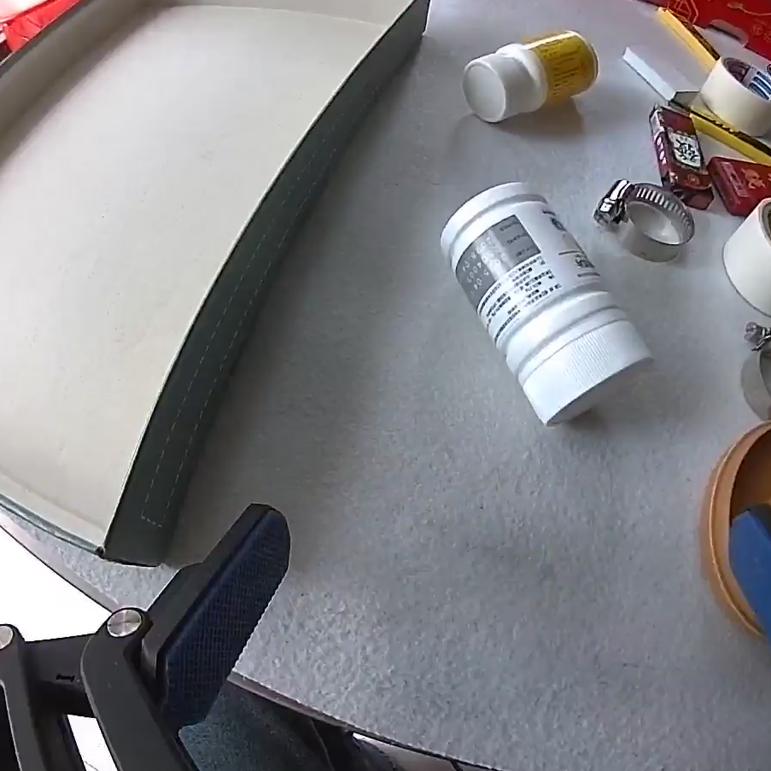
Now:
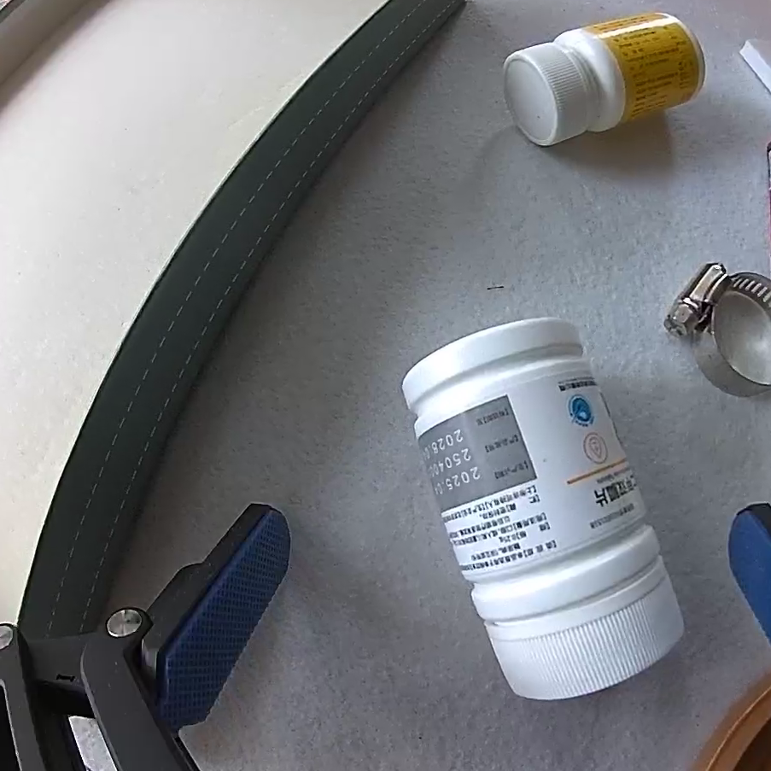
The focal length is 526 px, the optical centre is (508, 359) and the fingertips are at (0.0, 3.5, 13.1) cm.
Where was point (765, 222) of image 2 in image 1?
[654, 160]
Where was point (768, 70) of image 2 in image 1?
[646, 67]
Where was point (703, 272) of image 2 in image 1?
[614, 185]
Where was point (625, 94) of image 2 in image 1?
[547, 83]
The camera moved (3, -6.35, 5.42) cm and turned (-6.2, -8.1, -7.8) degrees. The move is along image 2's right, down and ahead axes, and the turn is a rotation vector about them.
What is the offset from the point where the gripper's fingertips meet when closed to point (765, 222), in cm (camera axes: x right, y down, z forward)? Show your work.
In image 1: (654, 160)
Lens distortion: noticeable, but triangulation still works here
With the camera's turn undone = (654, 160) rotated by (6.2, 8.1, 7.8) degrees = (781, 108)
Shift in y = 108 - 222 = -114 px
Pixels from centre = 108 - 359 = -251 px
Depth = (focal length * move down - pixels from centre * move ahead) / shift = (526 * (-6.35) - (-251) * 5.42) / (-114) = (-3340.1 - (-1360.42)) / (-114) = -1979.68 / (-114) = 17.4 cm
Right of the camera: about 9.6 cm
Down from the camera: about -5.1 cm
Offset = (right, down, depth) - fingertips = (9.6, -5.1, 17.4) - (0.0, 3.5, 13.1) = (9.6, -8.6, 4.3) cm
Between the fingers? no
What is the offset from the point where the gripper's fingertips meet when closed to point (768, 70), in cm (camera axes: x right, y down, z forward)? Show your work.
In image 1: (646, 67)
Lens distortion: noticeable, but triangulation still works here
With the camera's turn undone = (646, 67) rotated by (6.2, 8.1, 7.8) degrees = (791, -2)
Shift in y = -2 - 70 = -72 px
Pixels from centre = -2 - 359 = -361 px
Depth = (focal length * move down - pixels from centre * move ahead) / shift = (526 * (-6.35) - (-361) * 5.42) / (-72) = (-3340.1 - (-1956.62)) / (-72) = -1383.48 / (-72) = 19.2 cm
Right of the camera: about 11.9 cm
Down from the camera: about -13.2 cm
Offset = (right, down, depth) - fingertips = (11.9, -13.2, 19.2) - (0.0, 3.5, 13.1) = (11.9, -16.7, 6.1) cm
Between the fingers? no
